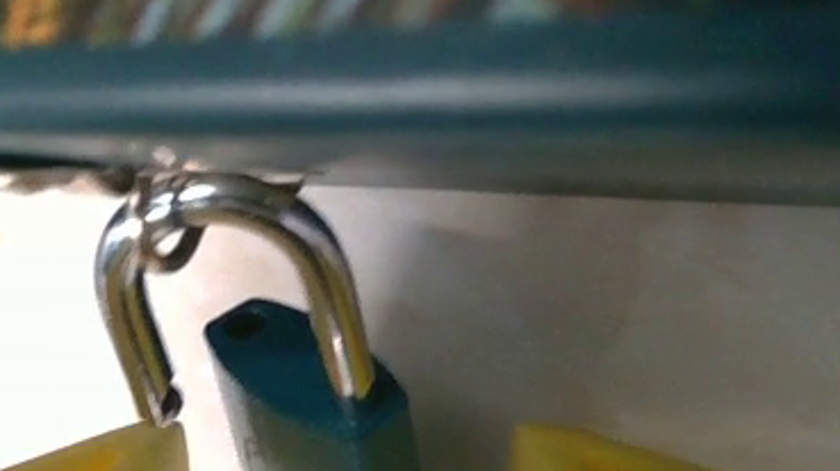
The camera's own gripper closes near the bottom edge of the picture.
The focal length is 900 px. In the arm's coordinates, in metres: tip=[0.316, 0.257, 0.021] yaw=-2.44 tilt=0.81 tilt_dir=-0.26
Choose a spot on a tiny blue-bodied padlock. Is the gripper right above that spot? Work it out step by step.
Tiny blue-bodied padlock: pixel (331, 460)
Going straight down, the gripper lands at: (350, 466)
Offset right in the image: about 0.006 m (as if seen from straight overhead; perspective puts the point's pixel left of the landing spot)
Offset up in the image: about 0.004 m
Image right, in the arm's axes = (cos(yaw), sin(yaw)) = (cos(-2.44), sin(-2.44)) = (-0.764, -0.645)
Image up, in the arm's axes = (-sin(yaw), cos(yaw)) = (0.645, -0.764)
Move = offset right * image right + offset up * image up = 0.006 * (-0.764, -0.645) + 0.004 * (0.645, -0.764) = (-0.002, -0.007) m
New position = tip + move = (0.316, 0.257) + (-0.002, -0.007) = (0.314, 0.250) m
Distance to move = sqrt((-0.002)^2 + (-0.007)^2) = 0.007 m
Lined up (within 0.02 m)? 0.007 < 0.02, so yes
